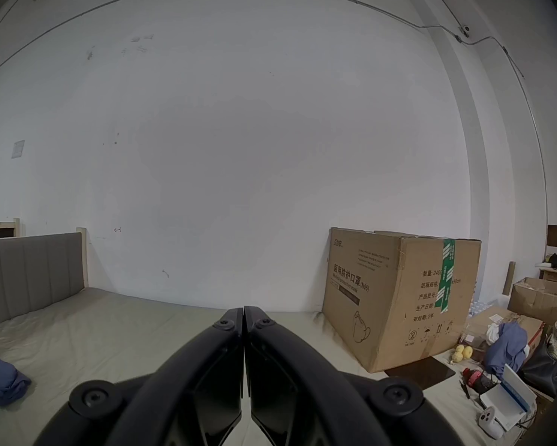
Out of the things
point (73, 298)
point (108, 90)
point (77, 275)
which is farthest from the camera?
point (108, 90)

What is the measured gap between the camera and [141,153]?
3.384 feet

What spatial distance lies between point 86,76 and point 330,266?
226.0 centimetres

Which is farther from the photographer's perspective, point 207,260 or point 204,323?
point 207,260

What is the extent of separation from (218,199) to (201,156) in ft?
0.88

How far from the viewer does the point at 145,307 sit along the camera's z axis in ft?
3.06

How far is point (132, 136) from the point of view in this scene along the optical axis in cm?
101.6

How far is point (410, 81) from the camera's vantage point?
1299 mm

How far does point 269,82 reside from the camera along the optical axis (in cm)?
113.8

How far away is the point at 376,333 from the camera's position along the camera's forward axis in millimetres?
651

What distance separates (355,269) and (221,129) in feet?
3.29

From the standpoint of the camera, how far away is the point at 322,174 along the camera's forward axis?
119.6 cm

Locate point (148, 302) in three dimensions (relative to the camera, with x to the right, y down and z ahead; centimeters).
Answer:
(-71.5, 45.8, 99.8)

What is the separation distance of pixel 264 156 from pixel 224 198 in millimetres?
318

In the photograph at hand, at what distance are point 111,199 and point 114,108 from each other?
0.64 m

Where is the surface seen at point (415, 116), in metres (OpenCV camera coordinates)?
(1.076, -0.784, 1.302)

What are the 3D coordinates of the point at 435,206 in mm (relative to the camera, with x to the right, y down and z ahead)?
(1190, -109, 1338)

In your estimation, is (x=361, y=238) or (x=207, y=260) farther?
(x=207, y=260)

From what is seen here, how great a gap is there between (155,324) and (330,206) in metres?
1.09

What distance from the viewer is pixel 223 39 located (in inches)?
42.61

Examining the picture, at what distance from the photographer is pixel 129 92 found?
99.7 cm

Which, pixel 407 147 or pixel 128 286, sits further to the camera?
pixel 407 147

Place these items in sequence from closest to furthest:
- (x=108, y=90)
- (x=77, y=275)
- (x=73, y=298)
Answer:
(x=73, y=298)
(x=77, y=275)
(x=108, y=90)
